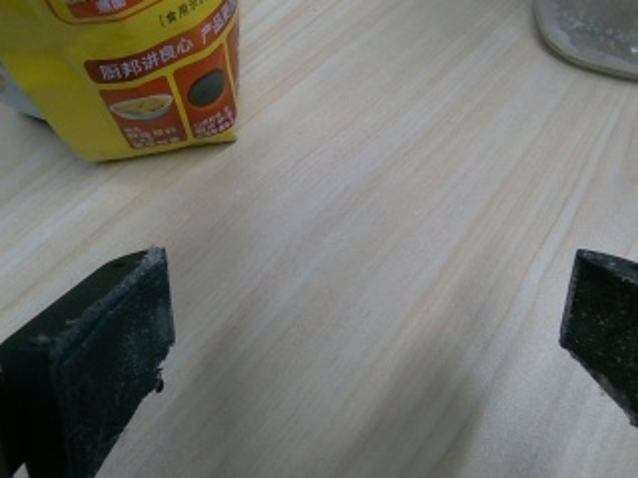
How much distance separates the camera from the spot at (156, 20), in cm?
about 9.4cm

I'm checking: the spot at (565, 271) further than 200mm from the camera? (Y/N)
N

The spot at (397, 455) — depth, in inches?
about 4.2in

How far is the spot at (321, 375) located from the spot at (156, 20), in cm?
about 9.3cm

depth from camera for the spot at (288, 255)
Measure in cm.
about 13.1cm

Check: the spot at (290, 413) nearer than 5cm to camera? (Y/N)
N

